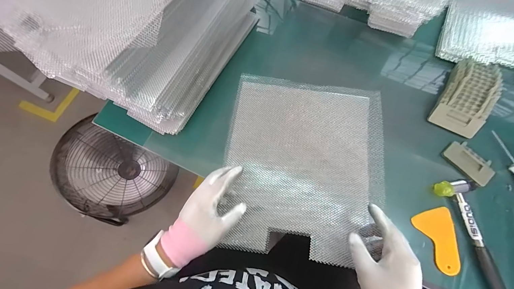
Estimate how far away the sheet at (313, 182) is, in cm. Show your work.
Endpoints: (309, 84), (310, 259)
Real span: about 32.8 cm
Span in the image = sqrt((310 - 309)^2 + (259 - 84)^2) = 175 px
Focal length: about 230 px
Depth = focal length * real span / span in the image = 230 * 32.8 / 175 = 43.1 cm
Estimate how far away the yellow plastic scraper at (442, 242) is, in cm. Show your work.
Endpoints: (423, 211), (459, 273)
Real span: about 12.4 cm
Span in the image = sqrt((459 - 423)^2 + (273 - 211)^2) = 72 px
Depth = focal length * real span / span in the image = 230 * 12.4 / 72 = 39.6 cm
